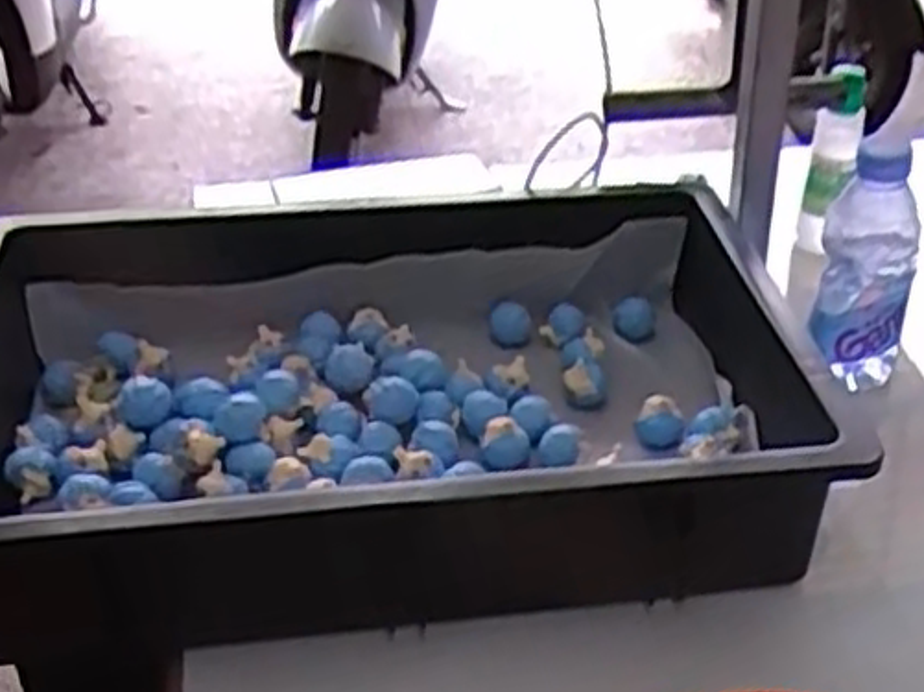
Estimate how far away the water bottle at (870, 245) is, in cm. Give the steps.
Endpoints: (890, 132), (848, 387)
Real size ≈ 15.7 cm
Size in the image = √((890 - 848)² + (387 - 132)²) = 258 px
Focal length ≈ 1190 px
Distance = focal length · real size / size in the image = 1190 · 15.7 / 258 = 72.4 cm
